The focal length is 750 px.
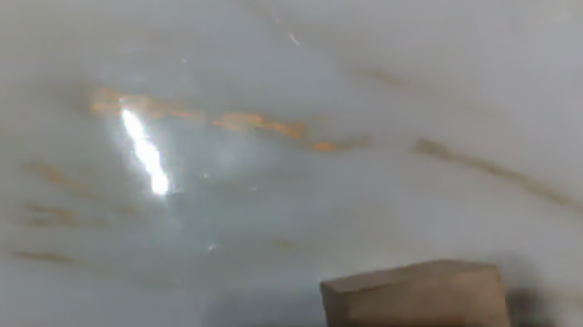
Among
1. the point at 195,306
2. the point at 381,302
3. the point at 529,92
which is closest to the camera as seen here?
the point at 381,302

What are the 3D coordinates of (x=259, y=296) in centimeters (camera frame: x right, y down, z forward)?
(-1.4, 5.9, 33.2)

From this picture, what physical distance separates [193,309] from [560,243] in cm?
16.6

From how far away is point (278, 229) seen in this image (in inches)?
13.22

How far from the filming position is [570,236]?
349mm

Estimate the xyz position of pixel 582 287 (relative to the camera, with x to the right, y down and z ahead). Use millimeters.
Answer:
(128, 56, 348)

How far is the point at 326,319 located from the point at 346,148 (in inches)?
3.03

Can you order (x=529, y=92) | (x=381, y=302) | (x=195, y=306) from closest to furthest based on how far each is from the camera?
1. (x=381, y=302)
2. (x=195, y=306)
3. (x=529, y=92)

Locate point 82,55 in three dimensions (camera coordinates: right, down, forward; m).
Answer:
(-0.094, -0.049, 0.332)

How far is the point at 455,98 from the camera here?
13.72 inches

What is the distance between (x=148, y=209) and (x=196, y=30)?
83 millimetres

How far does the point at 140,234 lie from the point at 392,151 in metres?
0.119

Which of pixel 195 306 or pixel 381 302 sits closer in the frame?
pixel 381 302

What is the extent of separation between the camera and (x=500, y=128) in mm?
350

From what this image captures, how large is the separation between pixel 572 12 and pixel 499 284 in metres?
0.142

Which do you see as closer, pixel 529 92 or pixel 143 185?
pixel 143 185

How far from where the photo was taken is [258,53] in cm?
34.1

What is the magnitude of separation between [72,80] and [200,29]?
6.2 cm

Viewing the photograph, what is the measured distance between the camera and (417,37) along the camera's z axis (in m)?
0.349

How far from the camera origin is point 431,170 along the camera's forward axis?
34.5cm

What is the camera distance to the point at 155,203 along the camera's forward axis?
33.1cm

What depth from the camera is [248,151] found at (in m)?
0.337
